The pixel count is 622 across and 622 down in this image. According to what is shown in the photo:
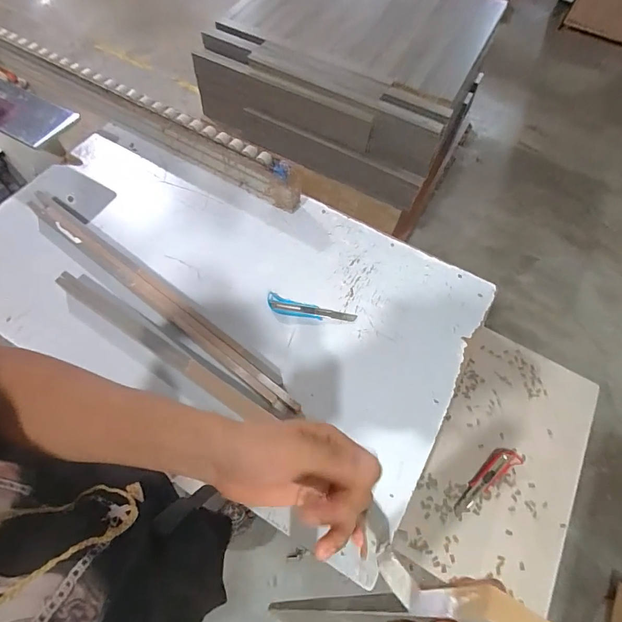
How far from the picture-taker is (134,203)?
100.1 centimetres

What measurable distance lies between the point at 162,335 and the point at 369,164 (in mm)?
1076

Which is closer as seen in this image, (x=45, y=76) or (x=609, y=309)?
(x=45, y=76)

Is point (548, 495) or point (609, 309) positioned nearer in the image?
point (548, 495)

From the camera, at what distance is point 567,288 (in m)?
2.060

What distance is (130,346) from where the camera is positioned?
81.1cm

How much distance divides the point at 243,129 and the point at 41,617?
172.5 centimetres

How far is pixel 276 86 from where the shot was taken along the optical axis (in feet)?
4.789

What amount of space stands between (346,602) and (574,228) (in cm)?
226.0

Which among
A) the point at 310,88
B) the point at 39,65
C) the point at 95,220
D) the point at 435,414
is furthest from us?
the point at 310,88

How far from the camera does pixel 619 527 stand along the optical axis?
145.3 cm

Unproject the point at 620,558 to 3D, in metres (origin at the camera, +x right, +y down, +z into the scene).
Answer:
(1.153, 0.922, 1.407)

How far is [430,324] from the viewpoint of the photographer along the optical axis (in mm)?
865

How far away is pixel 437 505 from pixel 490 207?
1.911 m

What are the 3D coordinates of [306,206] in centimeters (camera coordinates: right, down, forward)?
(-1.2, -28.4, 102.5)

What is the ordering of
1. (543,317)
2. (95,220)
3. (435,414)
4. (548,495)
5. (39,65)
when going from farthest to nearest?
(543,317) → (39,65) → (95,220) → (548,495) → (435,414)

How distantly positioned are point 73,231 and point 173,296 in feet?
1.074

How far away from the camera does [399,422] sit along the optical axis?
0.767m

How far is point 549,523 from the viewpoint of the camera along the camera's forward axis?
819mm

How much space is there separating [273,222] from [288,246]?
0.089 metres

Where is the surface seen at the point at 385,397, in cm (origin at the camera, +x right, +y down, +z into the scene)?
(15.6, 18.2, 79.3)

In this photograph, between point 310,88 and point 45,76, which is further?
point 310,88

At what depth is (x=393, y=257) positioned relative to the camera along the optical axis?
948mm
